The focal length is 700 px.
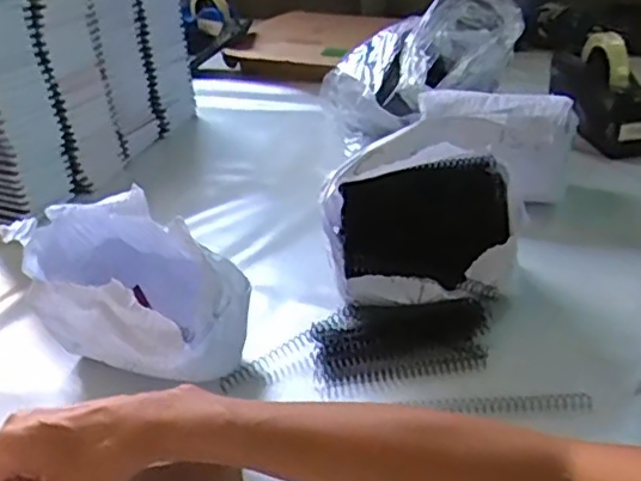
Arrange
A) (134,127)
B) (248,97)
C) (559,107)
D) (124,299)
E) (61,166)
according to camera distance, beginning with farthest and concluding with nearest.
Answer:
(248,97), (134,127), (61,166), (559,107), (124,299)

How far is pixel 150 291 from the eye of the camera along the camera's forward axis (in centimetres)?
72.7

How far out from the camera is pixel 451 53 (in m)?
1.060

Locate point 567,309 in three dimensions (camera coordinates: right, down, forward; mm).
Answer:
(241, 67, 685)

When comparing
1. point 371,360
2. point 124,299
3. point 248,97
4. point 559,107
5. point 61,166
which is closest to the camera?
point 124,299

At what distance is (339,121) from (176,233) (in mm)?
550

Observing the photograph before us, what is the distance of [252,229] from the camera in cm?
86.5

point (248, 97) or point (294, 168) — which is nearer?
point (294, 168)

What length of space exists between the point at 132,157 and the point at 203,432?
2.638 feet

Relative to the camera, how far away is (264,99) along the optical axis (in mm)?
1262

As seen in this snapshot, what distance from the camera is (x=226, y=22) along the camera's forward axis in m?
1.615

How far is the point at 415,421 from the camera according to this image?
378mm

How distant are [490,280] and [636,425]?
0.175m

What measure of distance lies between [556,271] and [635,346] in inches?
4.96

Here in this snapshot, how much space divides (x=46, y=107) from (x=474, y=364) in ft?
2.193

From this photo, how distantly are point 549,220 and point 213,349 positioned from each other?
447 millimetres

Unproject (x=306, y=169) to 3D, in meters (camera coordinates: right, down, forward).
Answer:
(-0.020, -0.102, 1.002)

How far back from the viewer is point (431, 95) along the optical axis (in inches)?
34.92

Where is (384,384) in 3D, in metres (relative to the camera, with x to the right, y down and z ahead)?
(0.056, 0.126, 0.609)

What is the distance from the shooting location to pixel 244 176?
1.027 m

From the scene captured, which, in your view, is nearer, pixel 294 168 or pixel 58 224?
pixel 58 224

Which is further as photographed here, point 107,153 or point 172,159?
point 172,159

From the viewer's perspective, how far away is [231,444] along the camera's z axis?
38.2 cm
